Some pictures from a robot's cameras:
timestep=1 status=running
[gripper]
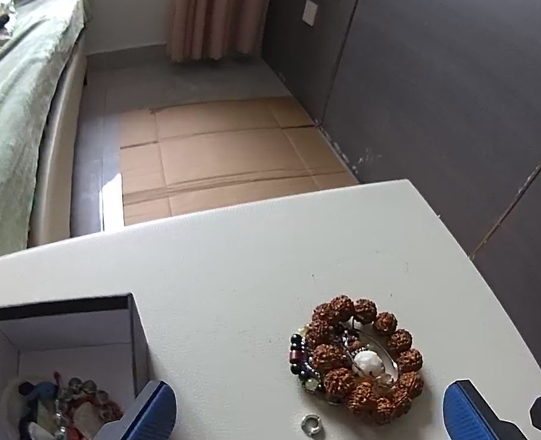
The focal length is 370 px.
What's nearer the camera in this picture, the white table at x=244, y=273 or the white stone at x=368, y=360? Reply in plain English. Comparing the white table at x=244, y=273 with the white stone at x=368, y=360, the nearer to the camera is the white stone.
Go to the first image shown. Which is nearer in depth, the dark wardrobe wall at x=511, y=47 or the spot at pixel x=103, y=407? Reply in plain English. Out of the dark wardrobe wall at x=511, y=47 and the spot at pixel x=103, y=407, closest to the camera is the spot at pixel x=103, y=407.
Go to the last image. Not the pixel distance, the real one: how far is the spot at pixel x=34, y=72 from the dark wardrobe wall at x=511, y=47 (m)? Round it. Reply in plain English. Taking depth into account, the spot at pixel x=34, y=72 and the dark wardrobe wall at x=511, y=47 are 0.86 meters apart.
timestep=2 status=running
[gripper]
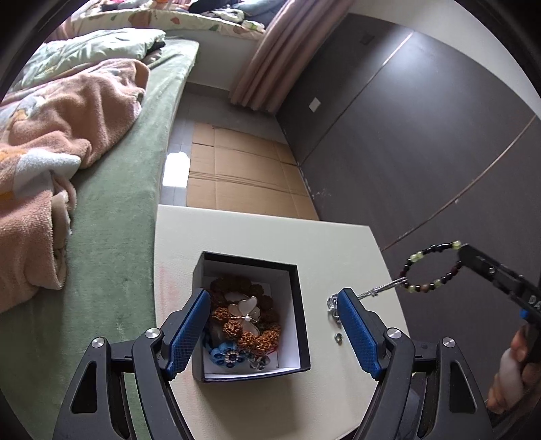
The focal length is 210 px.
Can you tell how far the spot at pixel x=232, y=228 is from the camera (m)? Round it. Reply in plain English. The distance between the lens and the spot at pixel x=232, y=228 is 0.28 meters.
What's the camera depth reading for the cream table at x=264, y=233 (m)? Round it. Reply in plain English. Along the camera's viewing axis, the cream table at x=264, y=233 is 0.30 meters out.
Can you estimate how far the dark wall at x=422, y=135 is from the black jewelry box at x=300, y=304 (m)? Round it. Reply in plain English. As the crow flies, the black jewelry box at x=300, y=304 to the dark wall at x=422, y=135 is 0.81 meters.
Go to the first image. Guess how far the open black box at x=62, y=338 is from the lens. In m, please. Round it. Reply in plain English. In camera coordinates, the open black box at x=62, y=338 has a depth of 0.20 meters.
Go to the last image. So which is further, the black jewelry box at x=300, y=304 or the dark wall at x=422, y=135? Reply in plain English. Looking at the black jewelry box at x=300, y=304 and the dark wall at x=422, y=135, the one further back is the dark wall.
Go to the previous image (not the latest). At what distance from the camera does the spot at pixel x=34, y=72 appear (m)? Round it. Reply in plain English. The camera depth at the spot at pixel x=34, y=72 is 0.53 meters.
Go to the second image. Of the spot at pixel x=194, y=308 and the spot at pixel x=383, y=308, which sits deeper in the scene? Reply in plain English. Of the spot at pixel x=194, y=308 and the spot at pixel x=383, y=308, the more remote from the camera is the spot at pixel x=383, y=308.
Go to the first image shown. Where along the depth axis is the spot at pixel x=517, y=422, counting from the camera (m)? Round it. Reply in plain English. Measured from the camera, the spot at pixel x=517, y=422 is 0.20 meters away.
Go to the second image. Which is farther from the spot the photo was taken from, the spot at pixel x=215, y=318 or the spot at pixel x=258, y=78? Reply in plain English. Between the spot at pixel x=258, y=78 and the spot at pixel x=215, y=318, the one that lies farther from the camera is the spot at pixel x=258, y=78.
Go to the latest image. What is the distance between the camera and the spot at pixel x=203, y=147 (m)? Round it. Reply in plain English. Along the camera's viewing axis, the spot at pixel x=203, y=147 is 0.98 meters out.
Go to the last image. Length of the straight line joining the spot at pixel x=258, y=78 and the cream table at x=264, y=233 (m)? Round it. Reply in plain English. A string stretched from the spot at pixel x=258, y=78 to the cream table at x=264, y=233 would measure 1.36 meters.
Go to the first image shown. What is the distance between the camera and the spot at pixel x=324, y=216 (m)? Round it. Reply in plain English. The distance from the camera to the spot at pixel x=324, y=216 is 0.32 meters.
